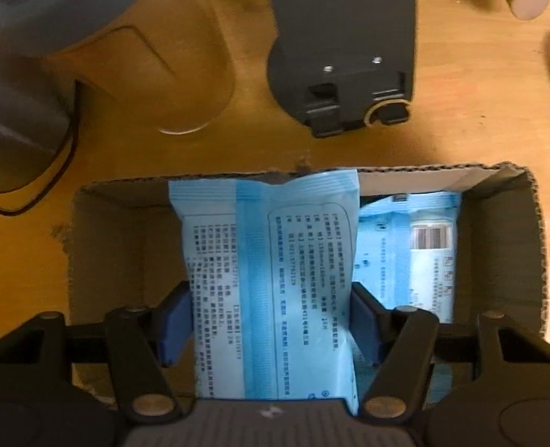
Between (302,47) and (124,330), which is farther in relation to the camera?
(302,47)

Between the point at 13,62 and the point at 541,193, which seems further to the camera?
the point at 541,193

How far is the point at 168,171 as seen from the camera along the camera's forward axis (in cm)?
25.6

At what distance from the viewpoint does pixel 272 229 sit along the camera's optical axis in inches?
4.95

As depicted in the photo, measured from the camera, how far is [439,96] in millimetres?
245

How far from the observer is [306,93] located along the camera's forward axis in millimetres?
200

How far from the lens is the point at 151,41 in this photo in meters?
0.15

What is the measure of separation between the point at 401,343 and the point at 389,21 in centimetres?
15.0

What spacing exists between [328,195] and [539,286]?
0.12 meters

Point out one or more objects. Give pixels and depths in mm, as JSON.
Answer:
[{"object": "open cardboard box", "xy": [531, 240], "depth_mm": 164}, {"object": "light blue wipes pack", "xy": [270, 262], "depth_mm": 123}, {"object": "dark stand", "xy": [342, 17], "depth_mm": 161}]

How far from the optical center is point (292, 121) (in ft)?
0.83

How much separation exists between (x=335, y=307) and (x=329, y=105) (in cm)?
12.3

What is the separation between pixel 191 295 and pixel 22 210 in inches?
8.61

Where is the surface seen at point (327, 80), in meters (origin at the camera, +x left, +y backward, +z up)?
(-0.027, -0.192, 0.073)

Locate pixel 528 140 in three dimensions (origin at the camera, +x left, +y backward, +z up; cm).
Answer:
(-18.0, -23.4, 5.5)

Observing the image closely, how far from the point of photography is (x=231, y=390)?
0.389 ft

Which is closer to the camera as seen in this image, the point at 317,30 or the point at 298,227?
the point at 298,227

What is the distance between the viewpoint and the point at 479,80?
243 mm
